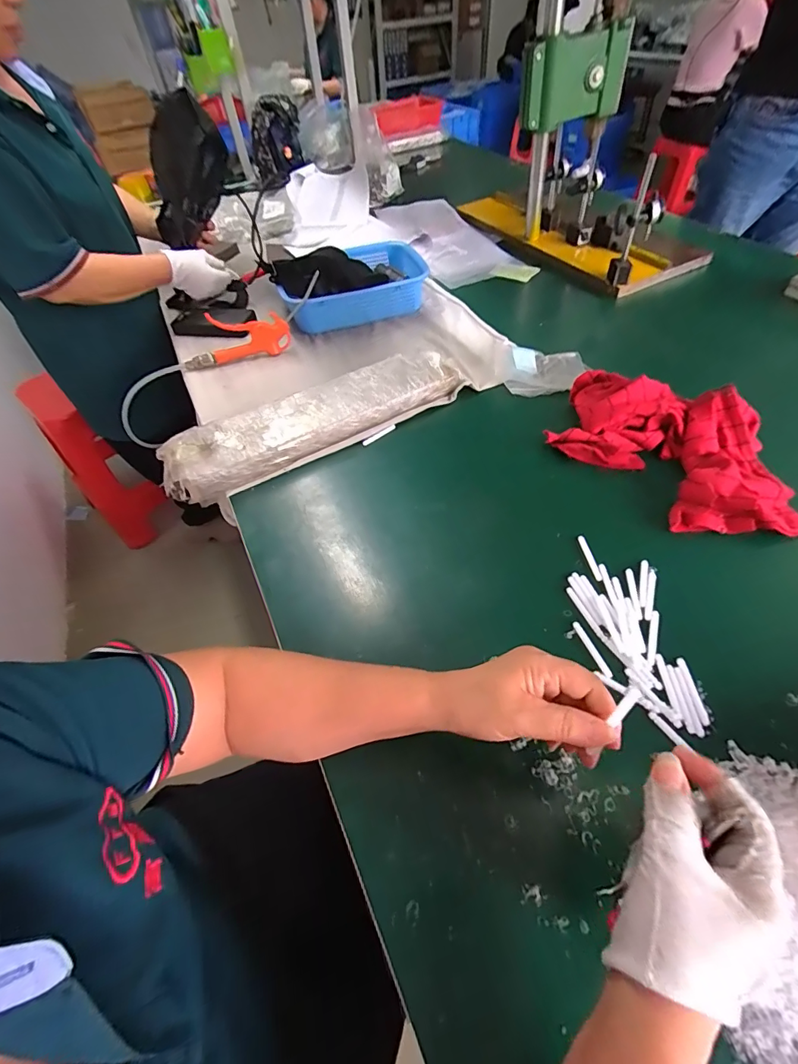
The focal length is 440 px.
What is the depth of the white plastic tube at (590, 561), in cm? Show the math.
Opposite edges: (579, 536), (600, 580)
Real size ~ 5.6 cm
Size in the image = sqrt((600 - 579)**2 + (580 - 536)**2) = 49 px
Distance from the camera = focal length * real size / size in the image = 440 * 5.6 / 49 = 50.3 cm
